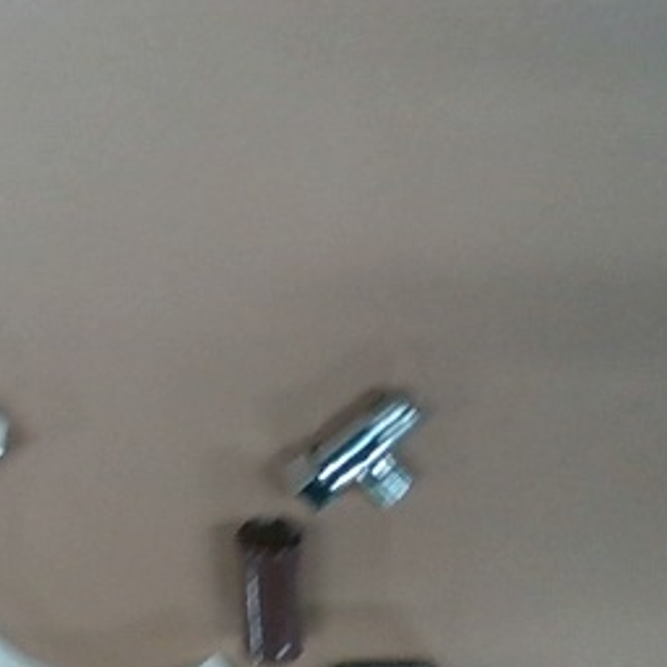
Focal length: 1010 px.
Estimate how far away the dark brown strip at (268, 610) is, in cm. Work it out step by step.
True size ≈ 6.5 cm
Edges: (268, 519), (268, 665)
Size in pixels = 665 − 519 = 146 px
Depth = focal length × true size / size in pixels = 1010 × 6.5 / 146 = 45.0 cm
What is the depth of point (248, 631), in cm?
44.0
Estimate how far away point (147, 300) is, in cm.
40.8
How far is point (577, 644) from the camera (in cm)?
47.2
